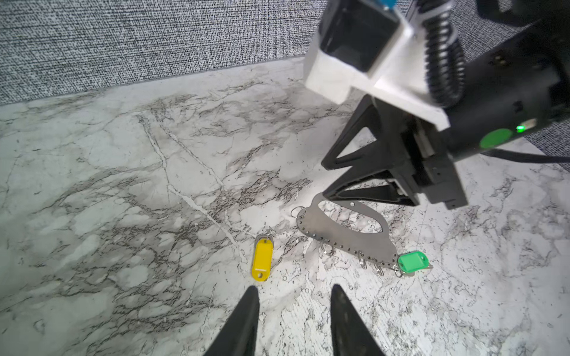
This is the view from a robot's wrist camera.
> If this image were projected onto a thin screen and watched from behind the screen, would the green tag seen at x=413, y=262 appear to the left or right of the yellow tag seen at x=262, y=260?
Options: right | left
left
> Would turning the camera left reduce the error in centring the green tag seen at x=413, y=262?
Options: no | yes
no
